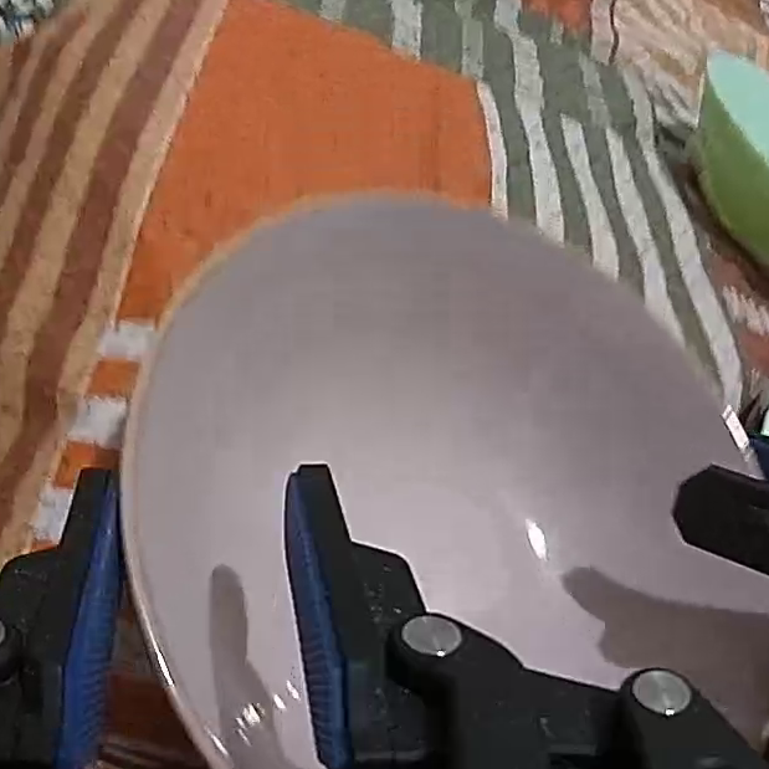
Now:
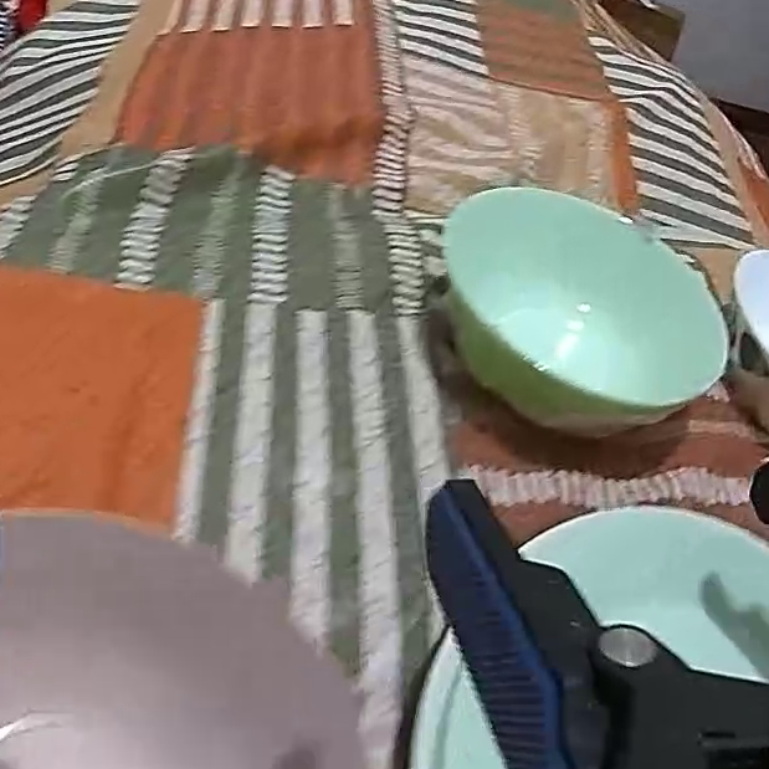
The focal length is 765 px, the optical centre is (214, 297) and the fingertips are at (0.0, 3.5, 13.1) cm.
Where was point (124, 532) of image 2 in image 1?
[521, 239]
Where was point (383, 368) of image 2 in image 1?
[640, 188]
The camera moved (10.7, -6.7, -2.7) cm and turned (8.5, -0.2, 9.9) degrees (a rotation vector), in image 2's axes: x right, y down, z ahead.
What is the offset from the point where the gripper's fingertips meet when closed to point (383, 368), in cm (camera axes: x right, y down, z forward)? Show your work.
Same point in image 1: (640, 188)
Lens distortion: too large to triangulate
Estimated depth ≈ 32.8 cm
Right of the camera ≈ 7.4 cm
Down from the camera ≈ 3.1 cm
Offset = (right, down, depth) - fingertips = (7.4, 3.1, 32.8) - (0.0, 3.5, 13.1) = (7.4, -0.4, 19.7) cm
If I closed now, would that point be between the fingertips? no
